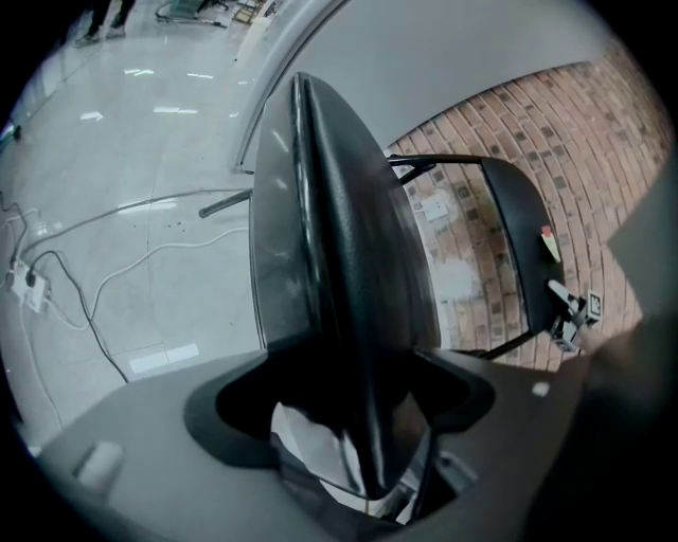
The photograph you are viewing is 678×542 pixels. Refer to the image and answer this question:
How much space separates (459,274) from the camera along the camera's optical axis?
1.689 ft

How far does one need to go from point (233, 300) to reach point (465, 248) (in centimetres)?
77.9

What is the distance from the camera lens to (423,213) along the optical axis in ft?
1.876

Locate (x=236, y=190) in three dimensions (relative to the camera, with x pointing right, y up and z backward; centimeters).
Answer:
(-37.4, 28.6, -47.3)

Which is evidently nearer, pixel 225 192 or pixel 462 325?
pixel 225 192

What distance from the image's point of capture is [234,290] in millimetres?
417

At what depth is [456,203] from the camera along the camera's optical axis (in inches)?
18.95

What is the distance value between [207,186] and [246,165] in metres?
0.155

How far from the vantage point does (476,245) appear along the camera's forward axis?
1.506 feet

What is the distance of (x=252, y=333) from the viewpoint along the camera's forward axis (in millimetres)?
419

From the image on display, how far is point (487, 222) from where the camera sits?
418 mm

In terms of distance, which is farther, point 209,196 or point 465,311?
point 465,311

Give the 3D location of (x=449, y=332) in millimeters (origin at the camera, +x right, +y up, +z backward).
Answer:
(441, -258, -559)

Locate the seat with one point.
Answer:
(349,245)

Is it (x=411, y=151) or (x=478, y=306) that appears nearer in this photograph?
(x=478, y=306)

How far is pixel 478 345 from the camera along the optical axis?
47.9 cm

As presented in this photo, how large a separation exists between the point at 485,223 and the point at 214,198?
0.911m

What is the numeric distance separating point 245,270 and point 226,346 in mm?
232
